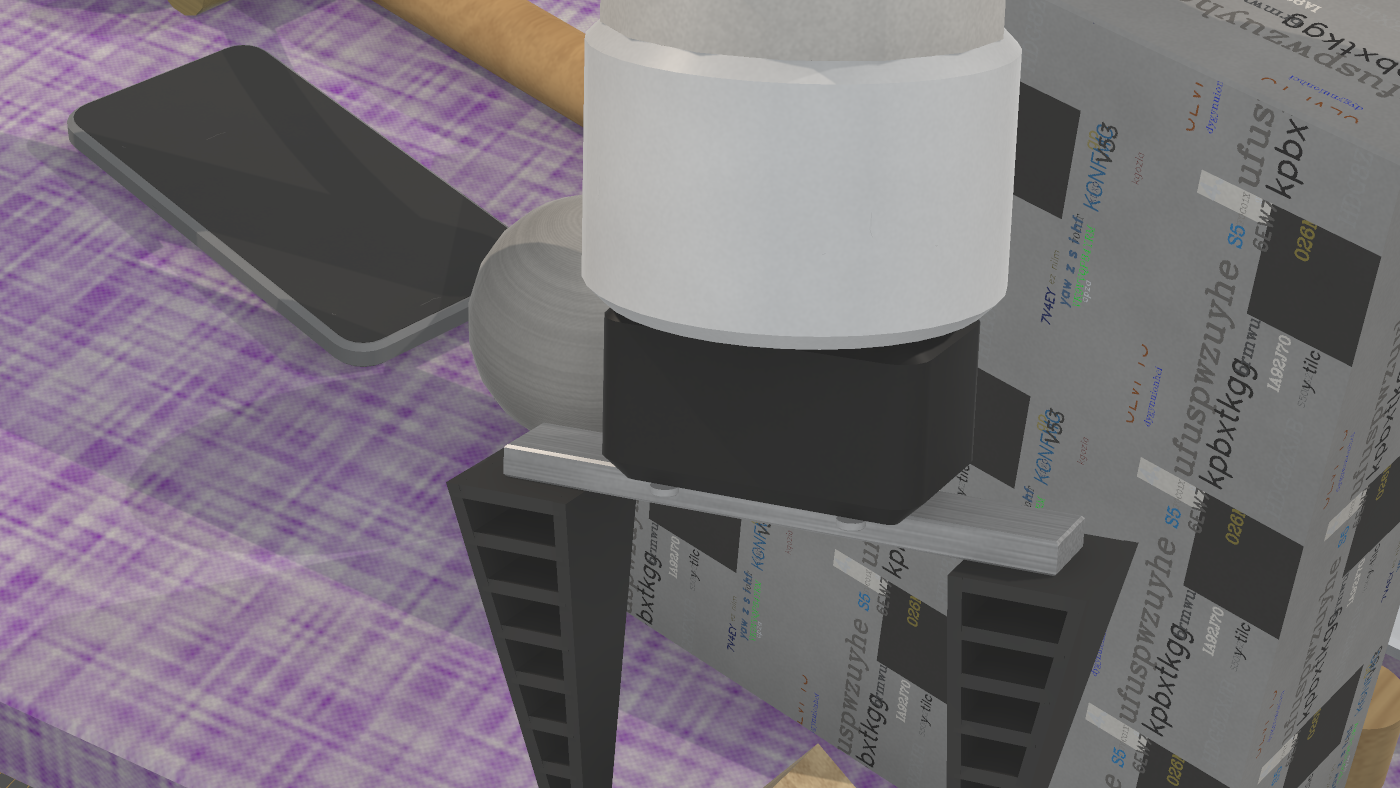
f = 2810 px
farther of the spot at pixel <757, 554> and the spot at pixel <454, 22>: spot at pixel <454, 22>
distance camera to the phone at <295, 200> (m): 0.809
sensor-to-spot at pixel <219, 149> distance (m): 0.826
the spot at pixel <608, 779> camera range (m): 0.517
range to the spot at pixel <1245, 190> (m): 0.506
distance from the phone at <295, 200> to the spot at pixel <219, 149> (m): 0.034
which nearer the spot at pixel <310, 428> or the spot at pixel <450, 10>: spot at pixel <310, 428>
